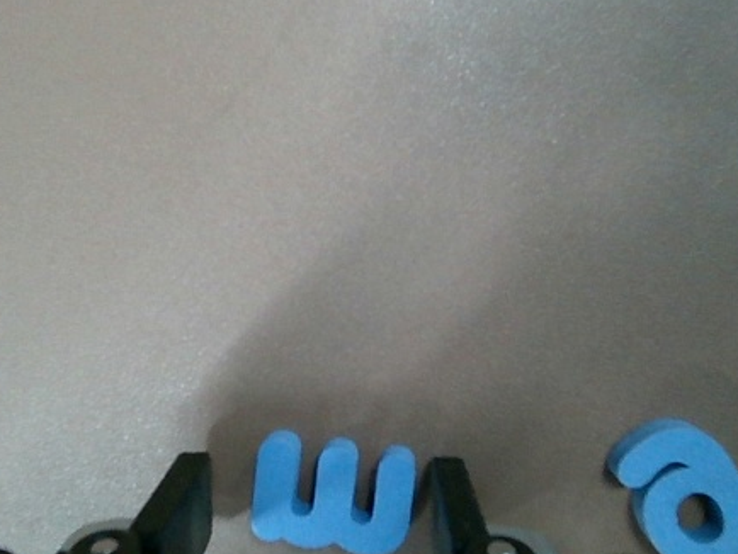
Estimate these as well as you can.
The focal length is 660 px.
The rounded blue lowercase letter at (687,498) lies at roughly 15.0 centimetres from the camera.
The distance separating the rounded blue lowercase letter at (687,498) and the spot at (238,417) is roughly 10.5 centimetres.
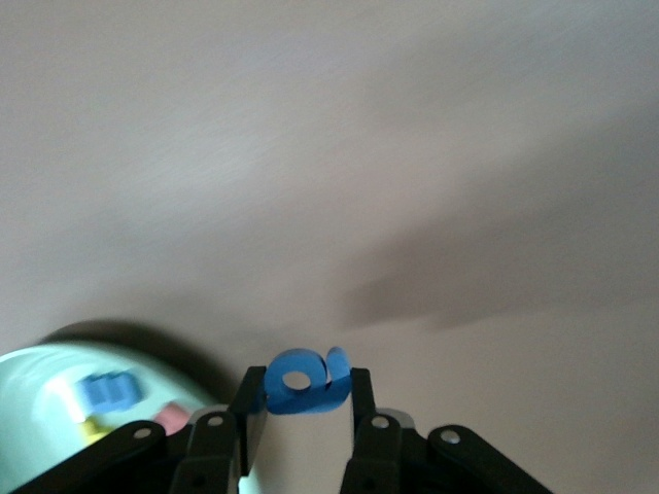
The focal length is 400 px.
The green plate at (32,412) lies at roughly 27.2 centimetres from the camera.
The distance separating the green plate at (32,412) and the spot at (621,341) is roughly 36.2 centimetres.
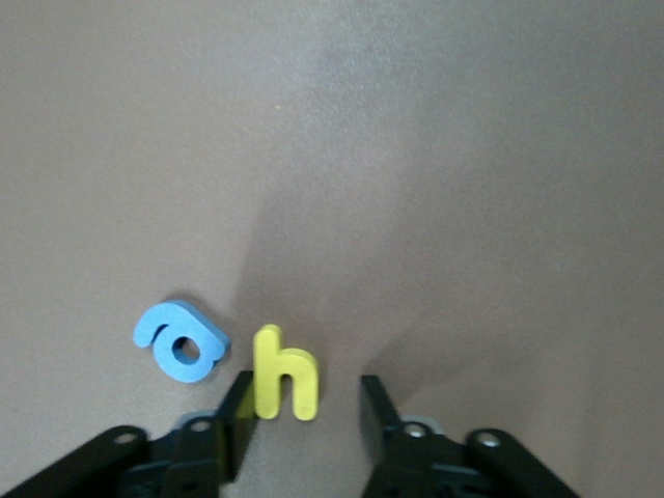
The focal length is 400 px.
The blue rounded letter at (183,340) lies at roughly 15.3 centimetres from the camera.
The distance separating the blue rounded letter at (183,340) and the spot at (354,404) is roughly 6.9 centimetres.
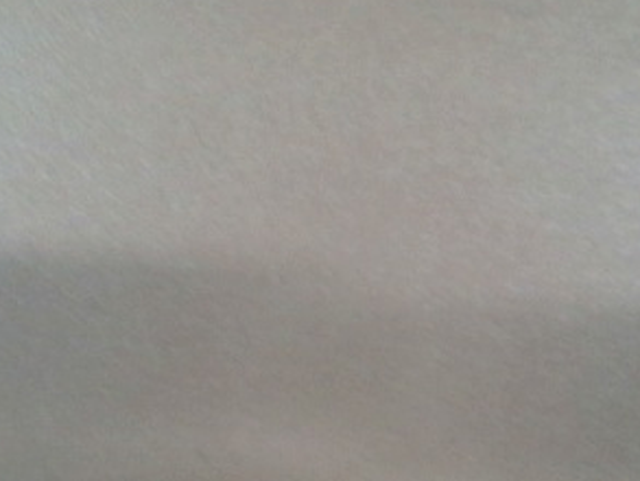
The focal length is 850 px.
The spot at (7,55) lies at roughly 15.6 centimetres from the camera.
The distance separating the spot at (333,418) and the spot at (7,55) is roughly 8.6 centimetres.
